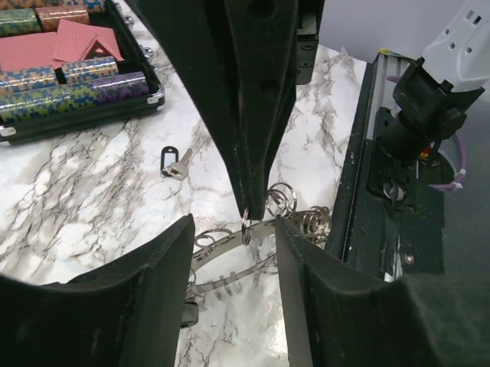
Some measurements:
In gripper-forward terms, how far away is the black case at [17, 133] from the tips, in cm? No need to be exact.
19

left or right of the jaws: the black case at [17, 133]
left

